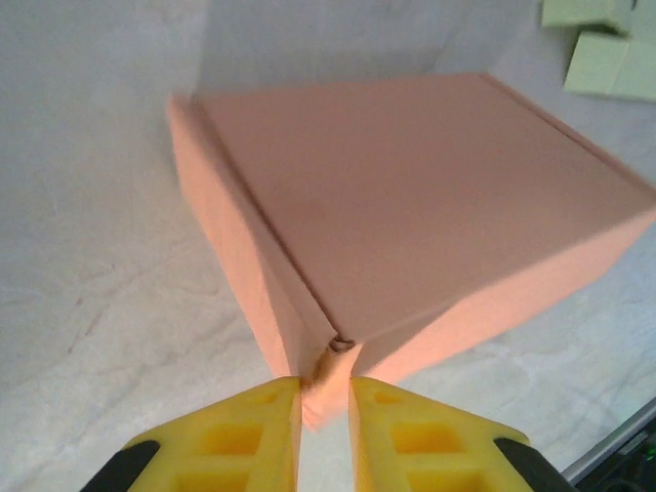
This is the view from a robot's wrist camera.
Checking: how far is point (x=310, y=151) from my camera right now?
The camera sees point (x=310, y=151) at a depth of 12.0 centimetres.
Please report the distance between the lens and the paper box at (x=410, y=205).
The depth of the paper box at (x=410, y=205) is 11.3 centimetres.
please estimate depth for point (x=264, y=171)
The depth of point (x=264, y=171) is 11.1 centimetres.
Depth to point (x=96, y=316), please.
In this image, the depth of point (x=96, y=316) is roughly 15.0 centimetres.
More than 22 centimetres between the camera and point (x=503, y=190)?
no
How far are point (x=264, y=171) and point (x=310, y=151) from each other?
Taking depth into account, point (x=264, y=171) and point (x=310, y=151) are 1.7 centimetres apart.
